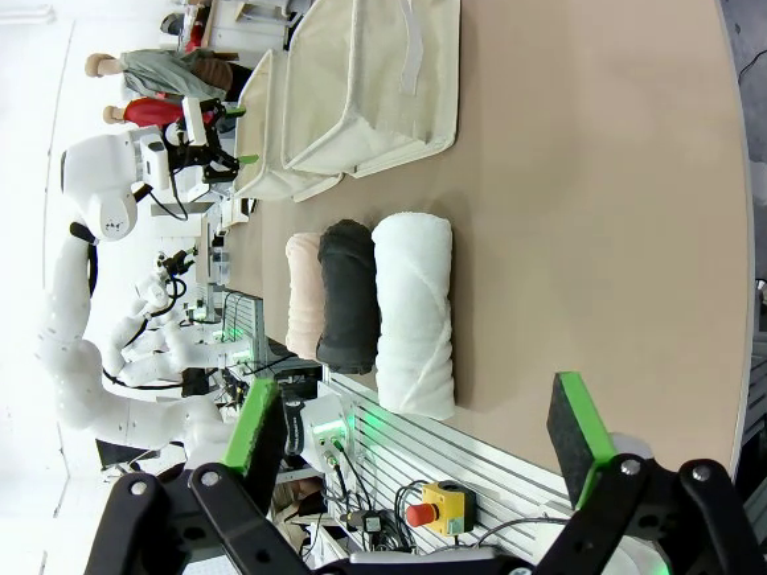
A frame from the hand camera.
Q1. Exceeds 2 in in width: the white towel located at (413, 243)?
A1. yes

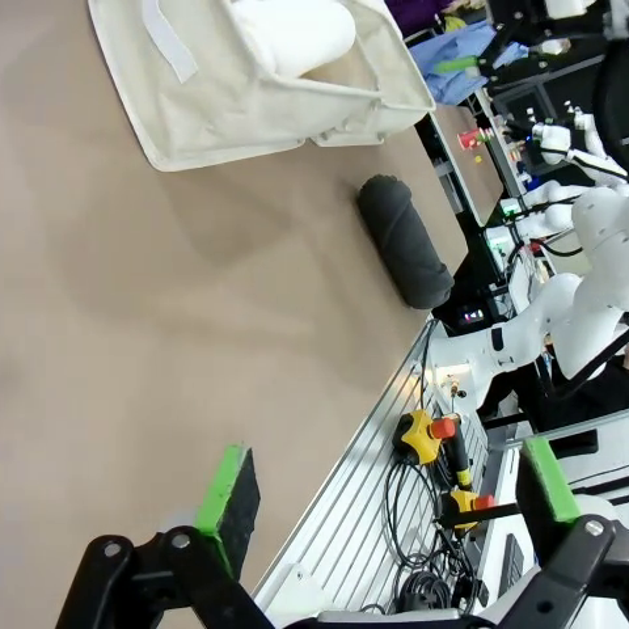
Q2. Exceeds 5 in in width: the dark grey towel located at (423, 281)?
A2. no

